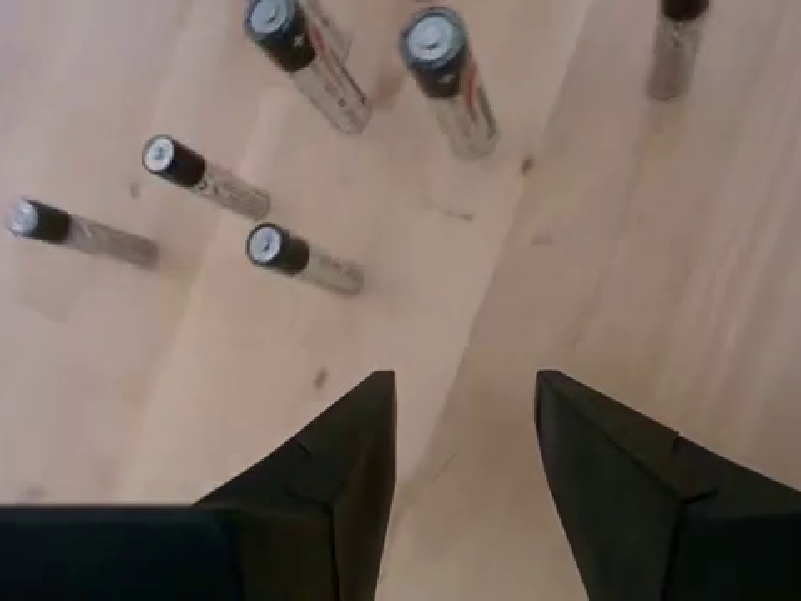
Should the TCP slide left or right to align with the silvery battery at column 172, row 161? left
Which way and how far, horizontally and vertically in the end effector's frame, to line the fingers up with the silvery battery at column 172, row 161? 7.3 cm left and 4.3 cm up.
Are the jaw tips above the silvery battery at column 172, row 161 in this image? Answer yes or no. No.
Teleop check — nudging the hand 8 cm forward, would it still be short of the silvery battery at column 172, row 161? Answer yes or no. No.
